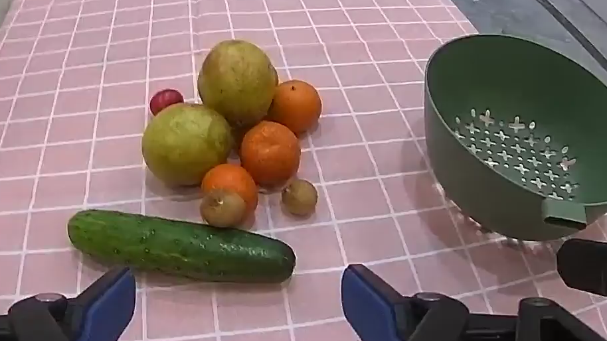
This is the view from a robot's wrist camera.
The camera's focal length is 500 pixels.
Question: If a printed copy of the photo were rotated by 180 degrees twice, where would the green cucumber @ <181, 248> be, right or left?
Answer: left

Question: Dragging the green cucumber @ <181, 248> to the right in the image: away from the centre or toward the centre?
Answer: toward the centre

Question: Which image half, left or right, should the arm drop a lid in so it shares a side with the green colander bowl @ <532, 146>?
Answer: right

